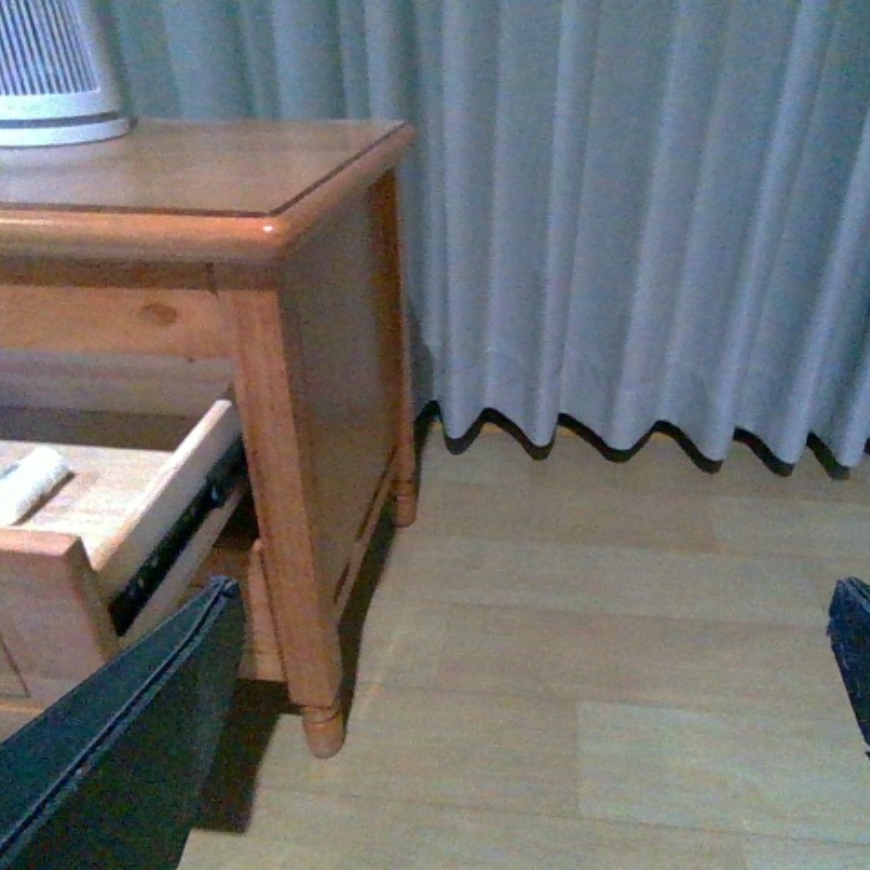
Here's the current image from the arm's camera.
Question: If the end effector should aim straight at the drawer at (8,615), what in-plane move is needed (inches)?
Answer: left 8.8 inches; down 6.4 inches

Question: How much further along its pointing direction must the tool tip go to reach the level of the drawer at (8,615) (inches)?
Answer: 6.6 inches

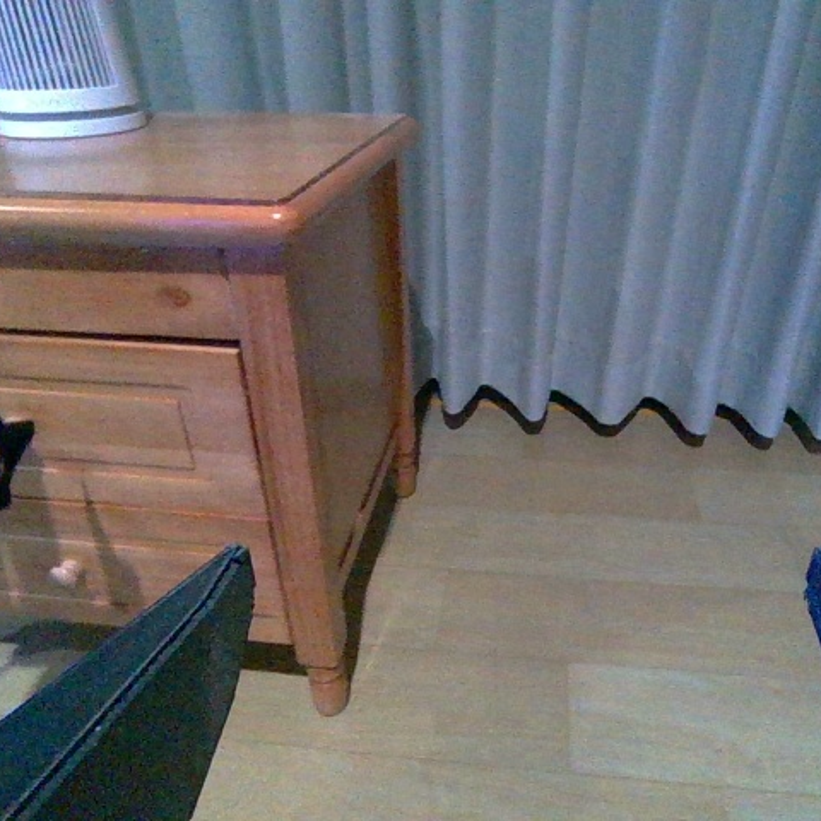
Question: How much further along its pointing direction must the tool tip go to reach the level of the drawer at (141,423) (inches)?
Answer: 13.2 inches

